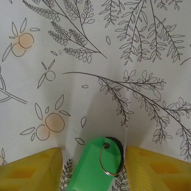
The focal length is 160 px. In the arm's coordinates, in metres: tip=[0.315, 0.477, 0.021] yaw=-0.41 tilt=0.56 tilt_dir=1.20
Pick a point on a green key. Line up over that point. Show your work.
Green key: at (90, 173)
Spot straight below the gripper: (94, 154)
Offset right in the picture ≈ -0.003 m
Offset up in the picture ≈ -0.009 m
Picture right, in the arm's axes = (cos(yaw), sin(yaw)) = (cos(-0.41), sin(-0.41)) = (0.917, -0.399)
Picture up, in the arm's axes = (-sin(yaw), cos(yaw)) = (0.399, 0.917)
Move = offset right · picture right + offset up · picture up = -0.003 · (0.917, -0.399) + (-0.009) · (0.399, 0.917) = (-0.006, -0.007) m
New position = tip + move = (0.315, 0.477) + (-0.006, -0.007) = (0.309, 0.470) m
Length of the move = √((-0.006)² + (-0.007)²) = 0.009 m
Lined up before the move (within 0.02 m)? 0.009 < 0.02, so yes
